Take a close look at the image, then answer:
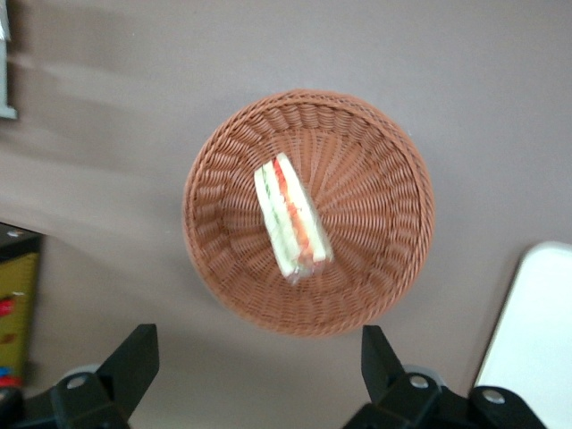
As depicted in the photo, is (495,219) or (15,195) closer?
(495,219)

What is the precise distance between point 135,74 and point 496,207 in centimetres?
49.2

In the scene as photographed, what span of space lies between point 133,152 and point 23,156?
0.504 feet

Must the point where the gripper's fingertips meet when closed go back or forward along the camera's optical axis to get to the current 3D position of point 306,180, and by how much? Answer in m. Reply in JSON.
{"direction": "forward", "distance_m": 0.269}

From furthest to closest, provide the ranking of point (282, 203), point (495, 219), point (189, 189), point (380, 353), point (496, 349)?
point (496, 349) > point (495, 219) > point (189, 189) > point (282, 203) > point (380, 353)

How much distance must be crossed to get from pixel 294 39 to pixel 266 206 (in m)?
0.21

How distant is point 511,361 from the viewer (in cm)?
47.6

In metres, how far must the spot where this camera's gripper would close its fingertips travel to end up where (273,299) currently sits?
0.29

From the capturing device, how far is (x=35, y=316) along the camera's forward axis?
0.51m

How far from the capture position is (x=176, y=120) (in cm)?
44.6

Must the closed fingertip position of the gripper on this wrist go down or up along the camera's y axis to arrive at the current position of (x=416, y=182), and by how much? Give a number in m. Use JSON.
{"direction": "up", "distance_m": 0.093}

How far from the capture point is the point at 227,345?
50.0 centimetres

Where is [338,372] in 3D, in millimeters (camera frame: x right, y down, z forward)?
(72, 220, 497)

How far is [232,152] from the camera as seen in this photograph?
41.9cm

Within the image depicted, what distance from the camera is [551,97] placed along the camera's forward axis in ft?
1.36

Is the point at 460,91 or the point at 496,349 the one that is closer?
the point at 460,91

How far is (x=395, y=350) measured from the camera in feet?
1.59

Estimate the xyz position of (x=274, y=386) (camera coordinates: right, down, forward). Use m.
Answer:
(-0.020, 0.246, 0.507)

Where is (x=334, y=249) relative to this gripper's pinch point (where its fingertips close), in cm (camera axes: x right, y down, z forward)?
(7.1, -1.3, 28.1)

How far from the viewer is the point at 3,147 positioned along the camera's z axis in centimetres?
46.5

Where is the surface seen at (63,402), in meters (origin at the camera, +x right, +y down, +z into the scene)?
(-0.062, 0.051, 0.096)

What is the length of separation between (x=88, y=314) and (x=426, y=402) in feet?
1.75

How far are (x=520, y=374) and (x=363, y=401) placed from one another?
220 millimetres

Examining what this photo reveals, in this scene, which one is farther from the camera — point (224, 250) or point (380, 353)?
point (224, 250)

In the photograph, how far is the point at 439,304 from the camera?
1.540 ft

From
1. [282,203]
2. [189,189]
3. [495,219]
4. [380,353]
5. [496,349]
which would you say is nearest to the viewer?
[380,353]

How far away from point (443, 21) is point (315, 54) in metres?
0.15
